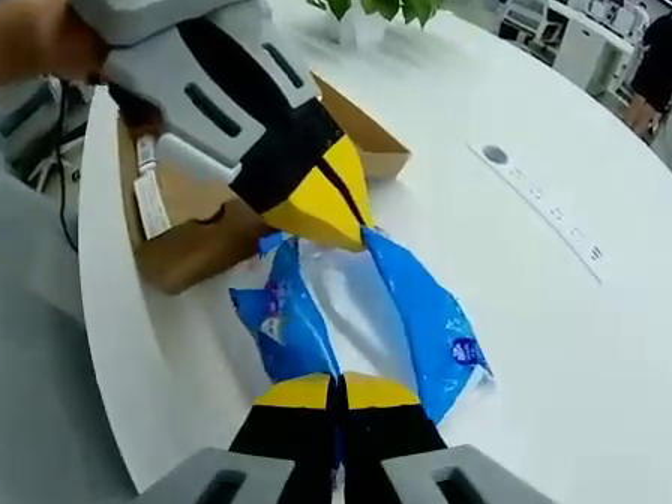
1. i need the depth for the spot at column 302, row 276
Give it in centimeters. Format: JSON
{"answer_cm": 15}
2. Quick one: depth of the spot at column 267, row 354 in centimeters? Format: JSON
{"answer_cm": 14}
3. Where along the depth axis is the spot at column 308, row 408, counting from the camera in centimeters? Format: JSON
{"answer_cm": 8}
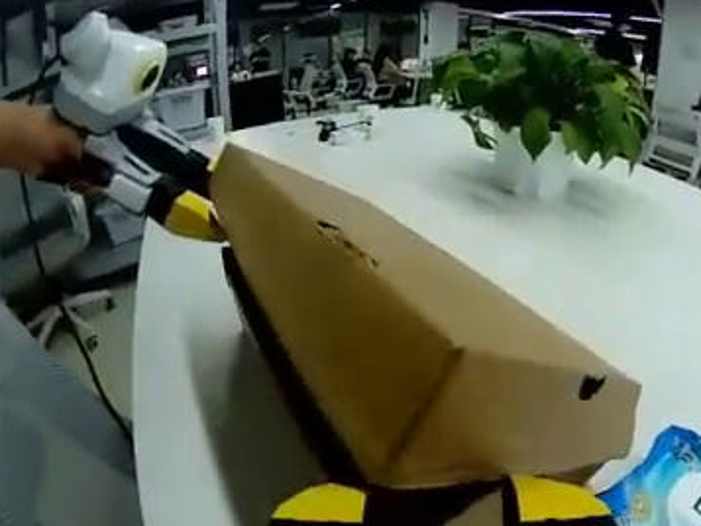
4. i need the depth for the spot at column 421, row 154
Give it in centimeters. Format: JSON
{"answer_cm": 97}
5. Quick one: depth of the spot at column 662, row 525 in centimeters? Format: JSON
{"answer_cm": 13}
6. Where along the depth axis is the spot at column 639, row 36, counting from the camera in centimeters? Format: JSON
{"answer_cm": 419}
